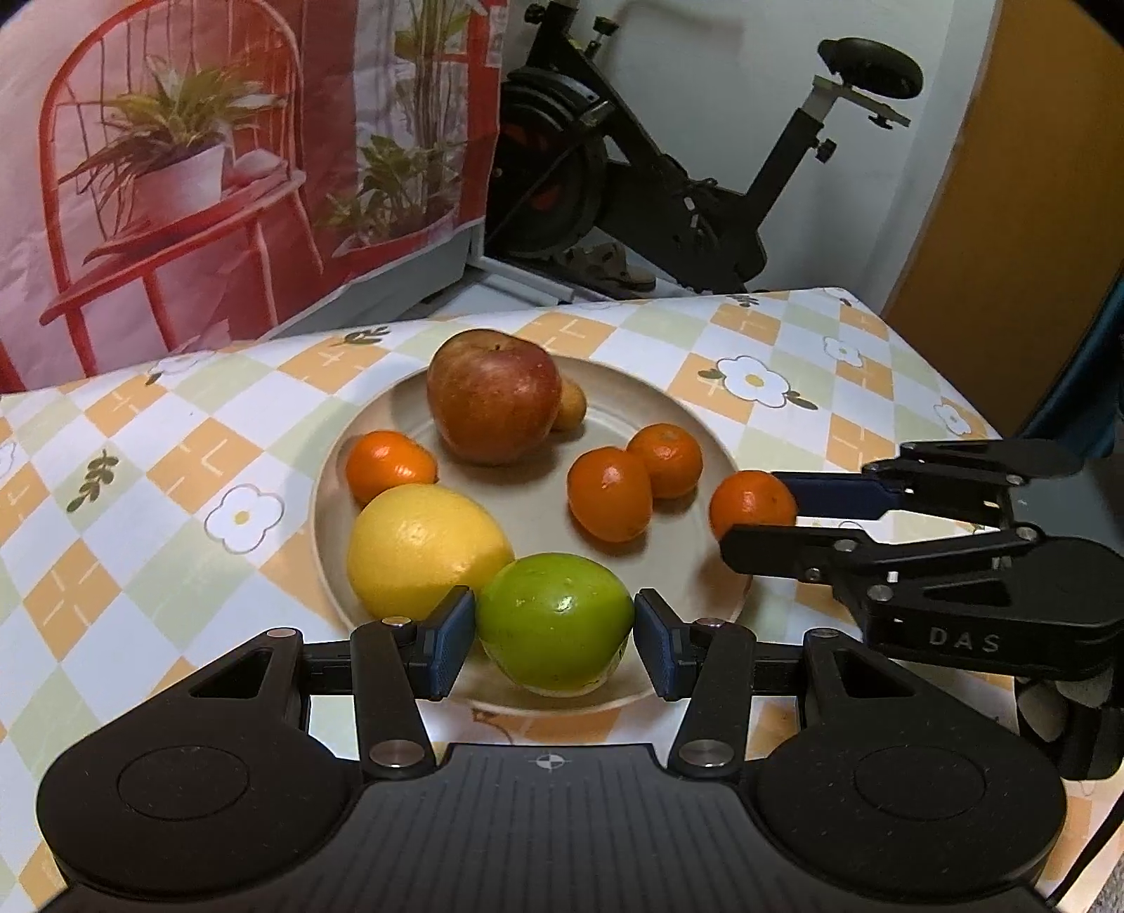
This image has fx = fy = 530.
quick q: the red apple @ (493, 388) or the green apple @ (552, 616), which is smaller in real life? the green apple
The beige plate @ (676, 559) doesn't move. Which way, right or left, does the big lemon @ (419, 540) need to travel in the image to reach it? right
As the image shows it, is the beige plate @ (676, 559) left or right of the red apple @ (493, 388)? right
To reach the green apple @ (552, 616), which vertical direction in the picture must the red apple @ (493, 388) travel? down
